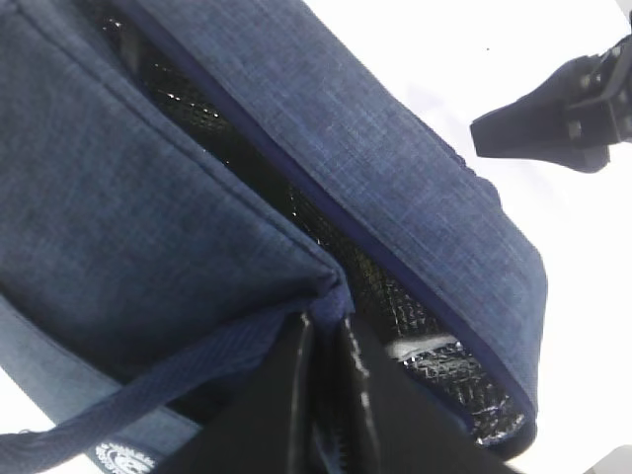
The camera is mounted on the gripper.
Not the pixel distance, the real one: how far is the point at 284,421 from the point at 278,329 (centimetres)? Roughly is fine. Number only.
4
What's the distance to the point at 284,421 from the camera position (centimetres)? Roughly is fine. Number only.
7
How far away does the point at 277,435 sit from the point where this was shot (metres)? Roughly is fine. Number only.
0.07
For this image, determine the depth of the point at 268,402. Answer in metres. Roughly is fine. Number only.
0.08
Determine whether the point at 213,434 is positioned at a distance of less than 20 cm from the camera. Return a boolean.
true
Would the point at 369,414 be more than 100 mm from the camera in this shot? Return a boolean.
false
